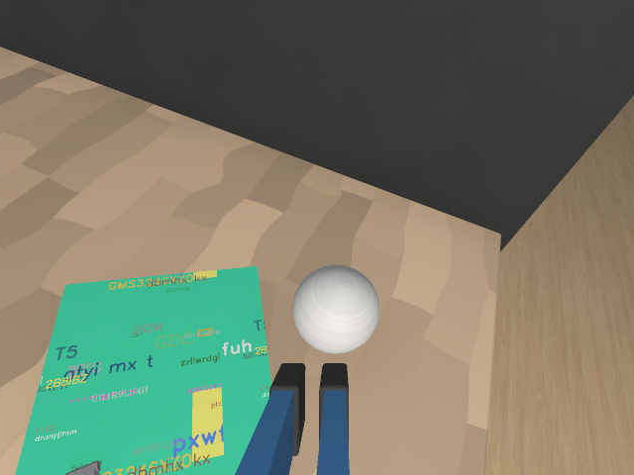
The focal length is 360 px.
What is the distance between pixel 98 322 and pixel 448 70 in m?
0.292

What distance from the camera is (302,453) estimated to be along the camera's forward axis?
20.3 centimetres

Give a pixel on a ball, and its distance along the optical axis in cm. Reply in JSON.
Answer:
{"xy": [336, 309], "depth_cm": 20.5}

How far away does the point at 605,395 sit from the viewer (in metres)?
0.953

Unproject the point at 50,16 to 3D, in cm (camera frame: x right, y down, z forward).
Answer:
(-26.7, -22.2, 37.2)

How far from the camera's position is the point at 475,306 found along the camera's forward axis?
281 millimetres

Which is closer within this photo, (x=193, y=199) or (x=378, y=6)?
(x=378, y=6)

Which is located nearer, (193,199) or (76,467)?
(76,467)

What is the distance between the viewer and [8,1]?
1.247 ft

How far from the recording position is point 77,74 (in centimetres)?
41.5

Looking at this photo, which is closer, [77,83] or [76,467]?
[76,467]

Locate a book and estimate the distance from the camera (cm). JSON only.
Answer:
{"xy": [152, 376], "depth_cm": 20.9}

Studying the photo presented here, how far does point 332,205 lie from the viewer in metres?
0.335

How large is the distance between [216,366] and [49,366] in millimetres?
90

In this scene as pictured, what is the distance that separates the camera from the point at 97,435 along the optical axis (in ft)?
0.616

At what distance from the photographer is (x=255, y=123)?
1.192ft

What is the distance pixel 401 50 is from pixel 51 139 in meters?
0.324

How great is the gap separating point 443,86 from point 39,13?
407 millimetres

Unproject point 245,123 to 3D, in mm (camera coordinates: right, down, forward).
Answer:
(-72, -117, 368)
